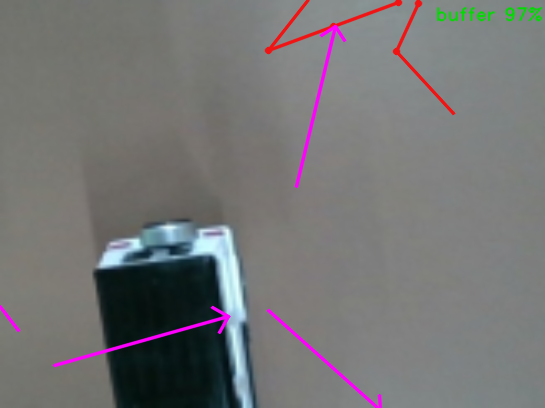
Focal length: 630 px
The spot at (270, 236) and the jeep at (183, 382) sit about 7.6 cm from each other.
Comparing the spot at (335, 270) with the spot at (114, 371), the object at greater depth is the spot at (335, 270).
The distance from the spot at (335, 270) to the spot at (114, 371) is 9.8 cm.
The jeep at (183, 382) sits 19.2 cm from the camera.
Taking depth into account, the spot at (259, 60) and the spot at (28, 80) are 9.1 cm apart.
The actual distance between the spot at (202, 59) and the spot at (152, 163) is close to 4.5 cm.
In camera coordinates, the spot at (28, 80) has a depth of 24.2 cm.
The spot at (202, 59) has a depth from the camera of 24.5 cm.
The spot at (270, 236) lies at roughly 24.9 cm from the camera.
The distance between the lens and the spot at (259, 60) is 24.7 cm.
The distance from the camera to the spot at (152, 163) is 24.6 cm.
